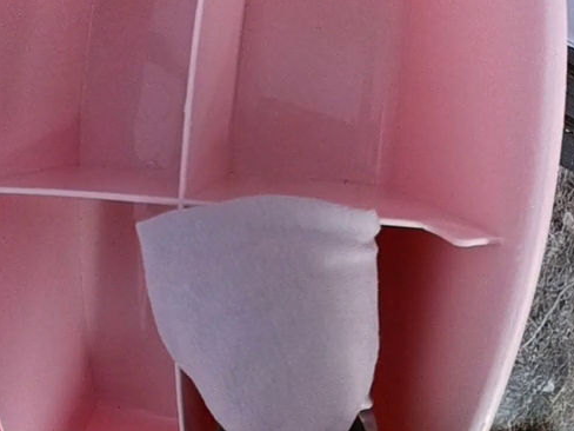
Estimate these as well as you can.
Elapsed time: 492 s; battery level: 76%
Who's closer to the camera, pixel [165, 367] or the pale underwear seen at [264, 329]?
The pale underwear seen at [264, 329].
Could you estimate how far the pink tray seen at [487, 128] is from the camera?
0.072m.
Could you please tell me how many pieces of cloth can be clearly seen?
Just one
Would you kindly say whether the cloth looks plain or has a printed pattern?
The cloth looks plain, with no printed pattern visible.
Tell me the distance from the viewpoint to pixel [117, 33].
0.126m.
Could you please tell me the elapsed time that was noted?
The elapsed time noted was 492 s.
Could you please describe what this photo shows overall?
A pink plastic container with dividers fills most of the view, seen from close up. A pale, whitish piece of fabric is in front of it near the bottom of the photo. A rough, greyish surface is visible along the right edge.
